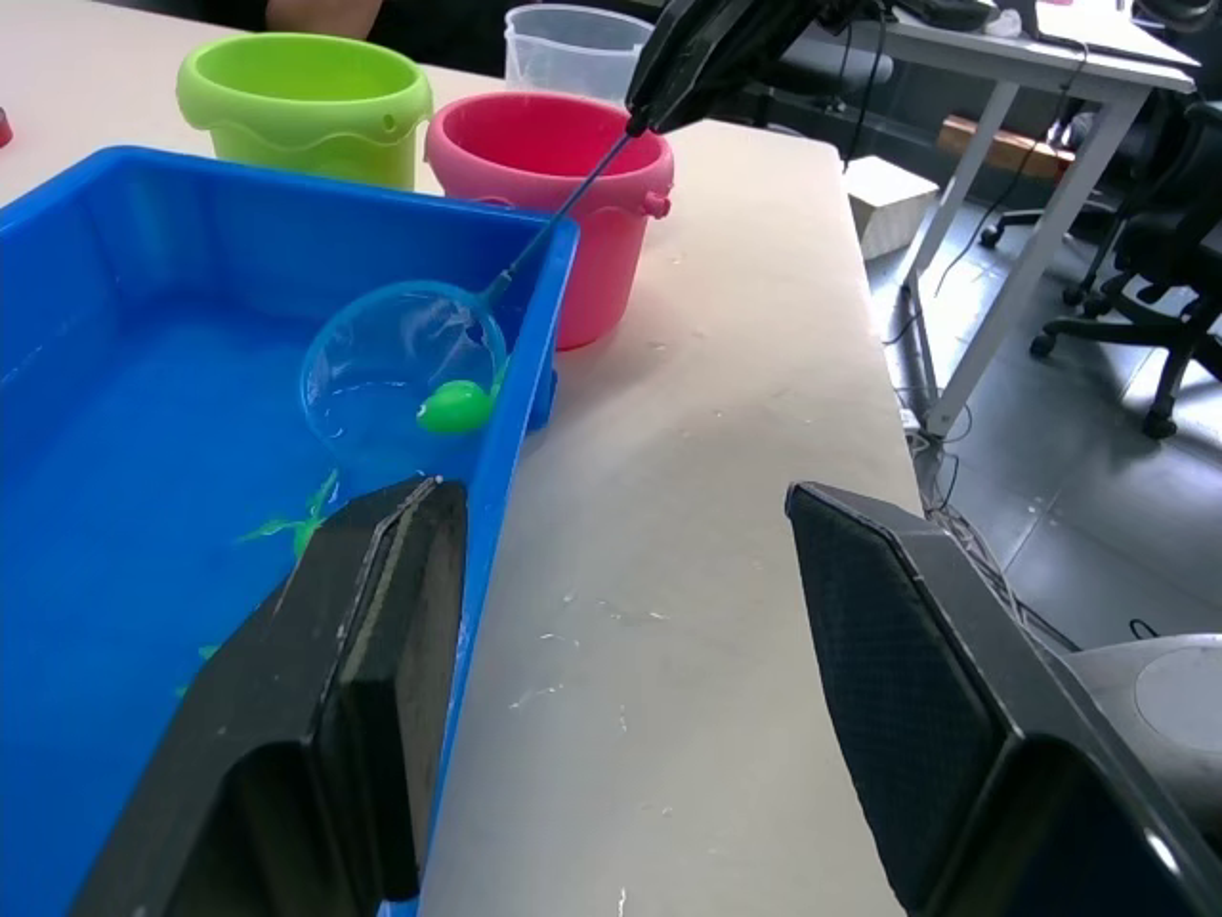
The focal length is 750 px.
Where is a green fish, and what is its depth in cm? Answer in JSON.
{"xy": [453, 405], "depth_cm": 24.5}
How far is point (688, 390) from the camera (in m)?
0.337
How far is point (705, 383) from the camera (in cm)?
34.5
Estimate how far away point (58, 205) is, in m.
0.246
